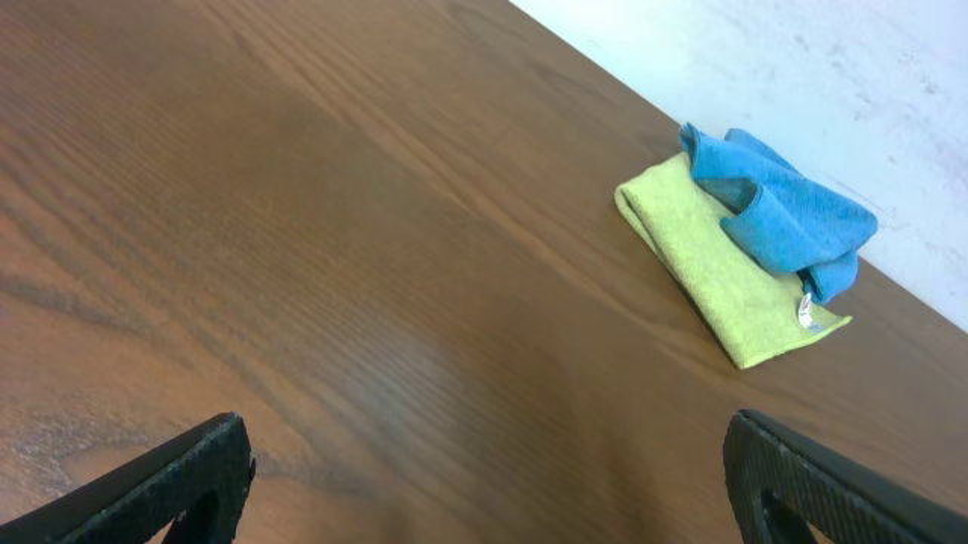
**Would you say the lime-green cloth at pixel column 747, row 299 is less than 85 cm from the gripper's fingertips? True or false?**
true

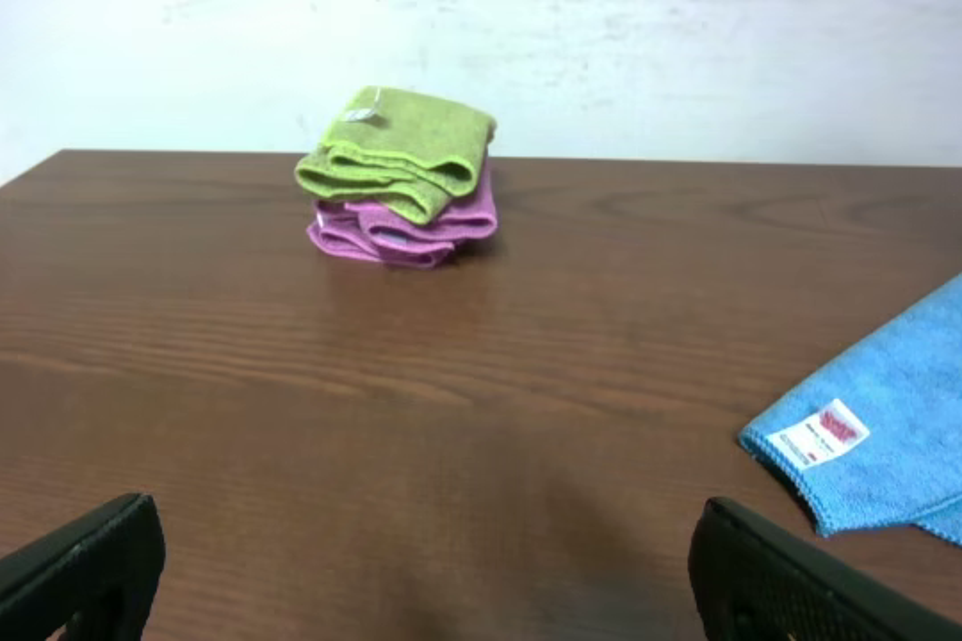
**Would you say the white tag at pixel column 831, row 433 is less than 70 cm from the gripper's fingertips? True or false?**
true

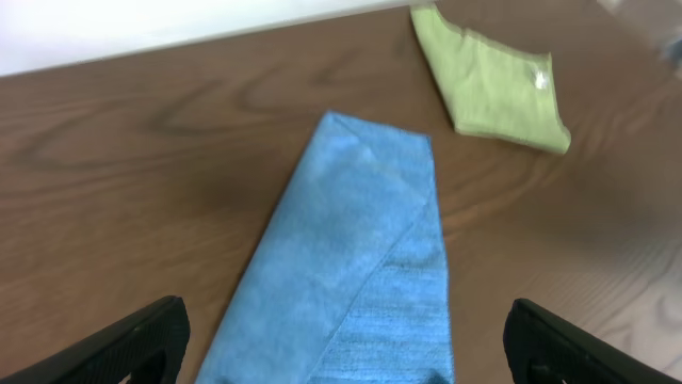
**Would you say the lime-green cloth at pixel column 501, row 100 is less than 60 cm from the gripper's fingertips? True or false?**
true

